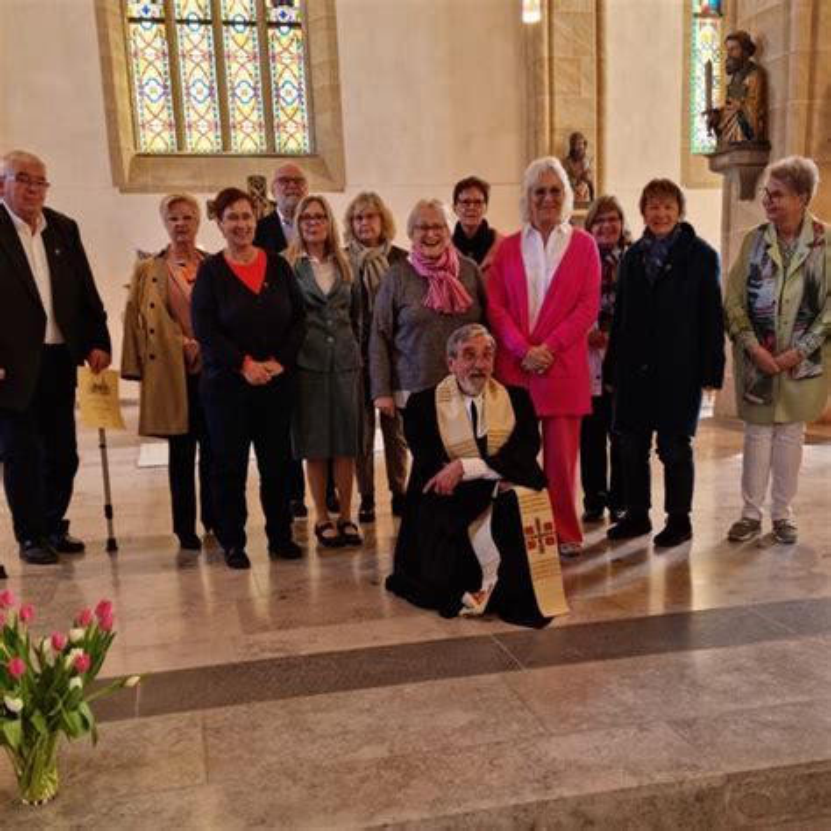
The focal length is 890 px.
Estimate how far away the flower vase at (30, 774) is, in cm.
198.2
